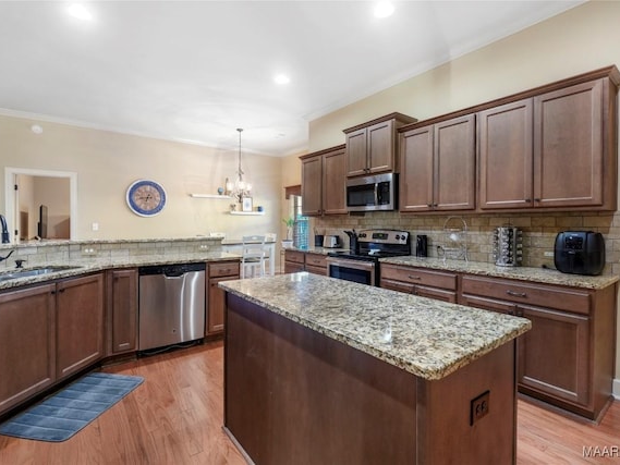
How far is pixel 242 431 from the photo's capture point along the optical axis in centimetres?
176

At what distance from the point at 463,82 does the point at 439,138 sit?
0.71 metres

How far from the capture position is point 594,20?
248cm

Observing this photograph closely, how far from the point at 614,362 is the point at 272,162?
6.81m

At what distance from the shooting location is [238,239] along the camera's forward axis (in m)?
7.15

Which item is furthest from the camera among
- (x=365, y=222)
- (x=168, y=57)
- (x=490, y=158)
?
(x=365, y=222)

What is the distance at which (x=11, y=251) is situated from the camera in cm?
261

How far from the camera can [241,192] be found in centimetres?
698

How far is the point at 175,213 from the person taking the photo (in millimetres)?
6361

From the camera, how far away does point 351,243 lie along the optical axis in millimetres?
4352

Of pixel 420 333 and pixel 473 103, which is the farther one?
pixel 473 103

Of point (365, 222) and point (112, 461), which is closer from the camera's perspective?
point (112, 461)

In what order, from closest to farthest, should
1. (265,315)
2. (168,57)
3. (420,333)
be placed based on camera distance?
(420,333) < (265,315) < (168,57)

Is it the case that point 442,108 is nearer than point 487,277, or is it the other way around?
point 487,277

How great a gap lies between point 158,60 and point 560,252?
13.6 feet

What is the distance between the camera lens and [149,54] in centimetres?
328

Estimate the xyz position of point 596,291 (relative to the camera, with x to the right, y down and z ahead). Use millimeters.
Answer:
(1808, 372, 2036)

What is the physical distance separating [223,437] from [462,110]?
3.26 m

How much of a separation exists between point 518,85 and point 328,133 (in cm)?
260

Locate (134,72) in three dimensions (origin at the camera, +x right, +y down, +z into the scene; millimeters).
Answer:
(-2052, -1870, 3655)

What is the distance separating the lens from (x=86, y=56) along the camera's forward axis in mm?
3291

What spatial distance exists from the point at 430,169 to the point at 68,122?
574 centimetres

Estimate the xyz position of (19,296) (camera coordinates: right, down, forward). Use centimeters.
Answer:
(-197, 43, 210)
